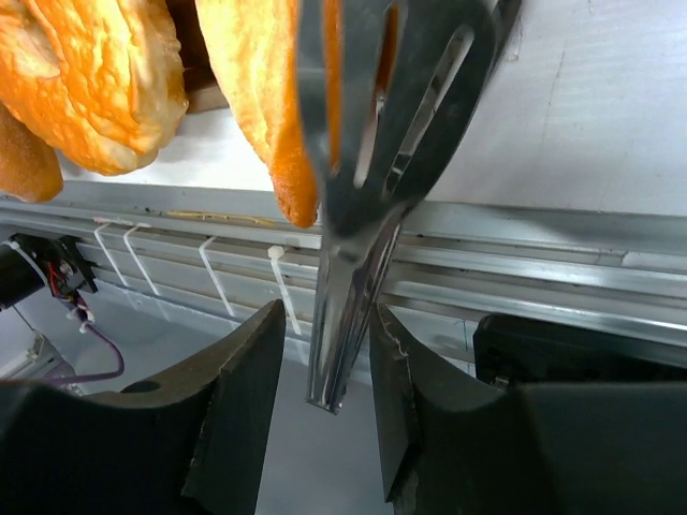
Depth to the point at (233, 121), please.
Answer:
21.0cm.
Please estimate how far the point at (488, 377) lies from the point at (462, 282).
Answer:
5.0cm.
what is distance of the point at (462, 282) to the camera
Answer:
20.6cm.
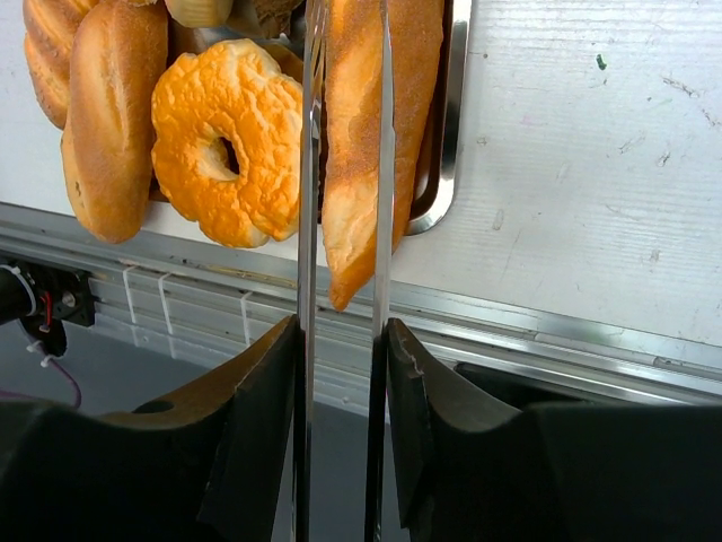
Depth to the point at (493, 283), please.
Answer:
30.6cm.
Please estimate how far the point at (698, 55) lies from the point at (222, 19).
Answer:
27.4cm.
what is distance of the point at (25, 260) to the camera
Answer:
50.7cm.
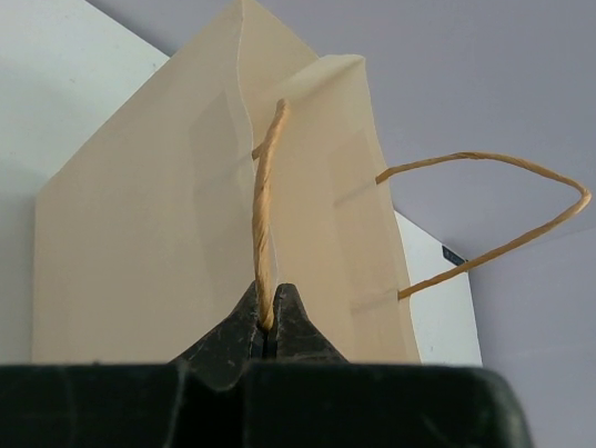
Depth to the point at (43, 219), please.
Answer:
38.3cm.
Please estimate how far the point at (496, 369) lies from the point at (546, 112).
Answer:
58.0cm.
what is distance of the point at (496, 369) to the camera
Answer:
96.9cm.
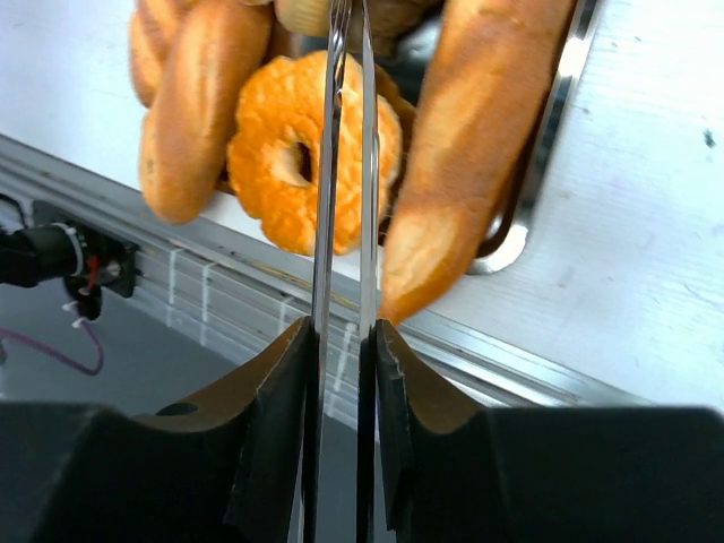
Depth to the point at (640, 261), please.
Answer:
25.8cm.
Please estimate how far the point at (85, 65) lies from the point at (475, 296).
Answer:
46.3cm.
what is distance of the point at (697, 379) to the camera
Answer:
25.8cm.
